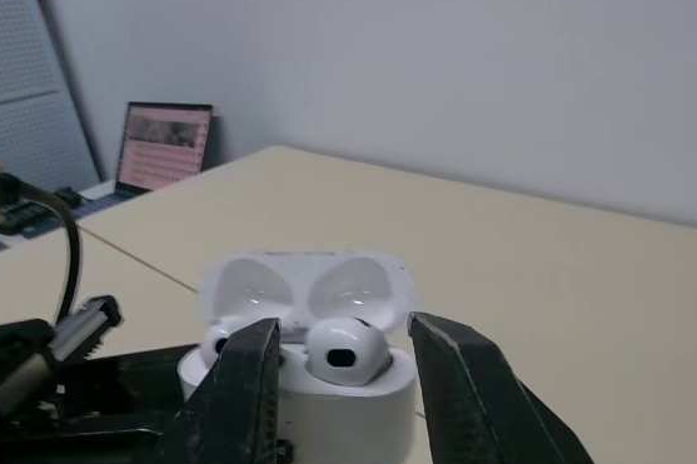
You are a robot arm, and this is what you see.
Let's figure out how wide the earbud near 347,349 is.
About 17 mm.
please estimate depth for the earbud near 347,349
About 100 mm.
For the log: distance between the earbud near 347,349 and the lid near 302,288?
About 19 mm.
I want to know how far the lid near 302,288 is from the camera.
About 111 mm.
